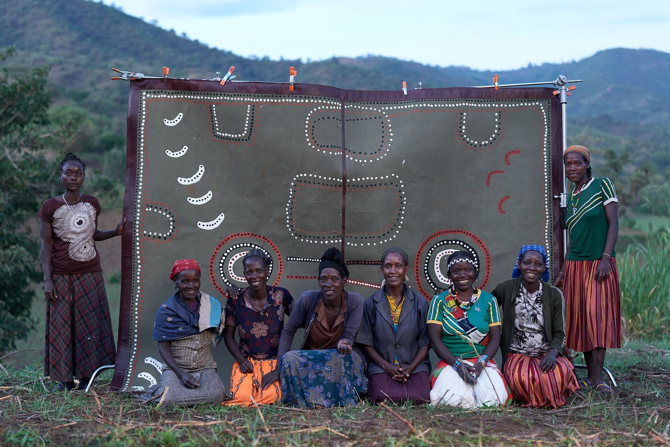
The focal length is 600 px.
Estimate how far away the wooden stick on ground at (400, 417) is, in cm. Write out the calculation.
Edge pixels: (380, 402), (418, 433)
Real size ≈ 25.9 cm
Size in the image = √((418 - 380)² + (433 - 402)²) = 49 px
Depth = focal length · real size / size in the image = 600 · 25.9 / 49 = 317.1 cm
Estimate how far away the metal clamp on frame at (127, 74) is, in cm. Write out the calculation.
Edge pixels: (111, 69), (144, 77)
Real size ≈ 25.0 cm
Size in the image = √((144 - 111)² + (77 - 69)²) = 34 px
Depth = focal length · real size / size in the image = 600 · 25.0 / 34 = 441.2 cm
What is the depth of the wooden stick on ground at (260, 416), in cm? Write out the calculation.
Edge pixels: (251, 395), (269, 433)
Real size ≈ 23.1 cm
Size in the image = √((269 - 251)² + (433 - 395)²) = 42 px
Depth = focal length · real size / size in the image = 600 · 23.1 / 42 = 330.0 cm
